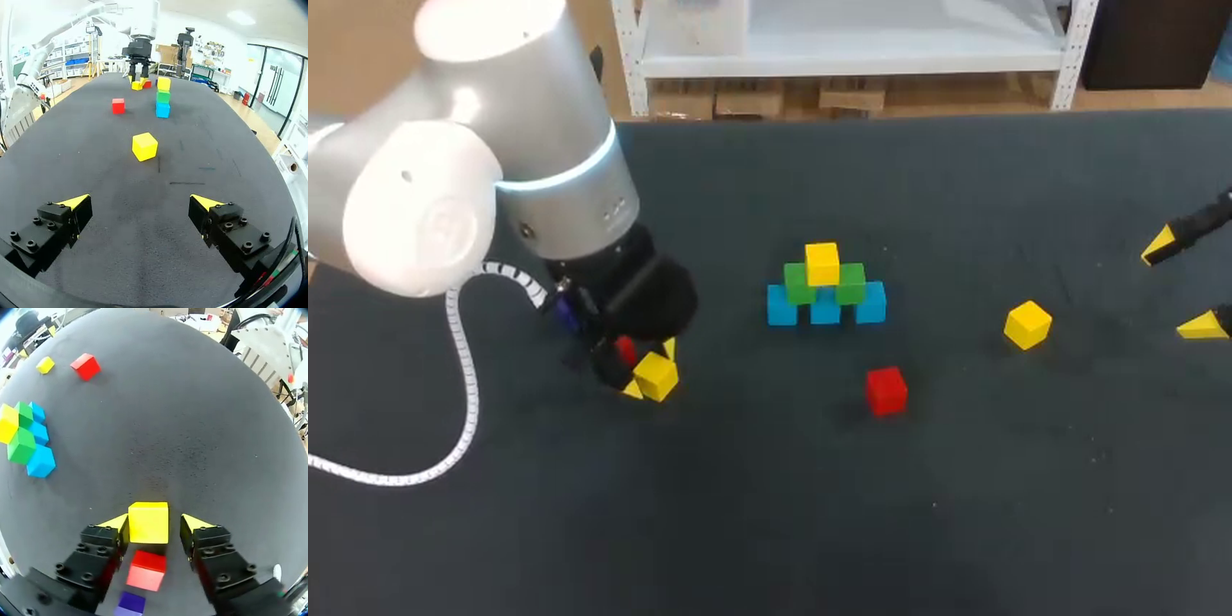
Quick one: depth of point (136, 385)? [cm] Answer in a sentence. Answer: Looking through the camera, point (136, 385) is about 14.8 centimetres away.
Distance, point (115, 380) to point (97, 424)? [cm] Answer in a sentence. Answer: Point (97, 424) lies at a distance from point (115, 380) of about 6.9 centimetres.
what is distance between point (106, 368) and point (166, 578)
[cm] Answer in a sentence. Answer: The Euclidean distance from point (106, 368) to point (166, 578) measures 29.1 centimetres.
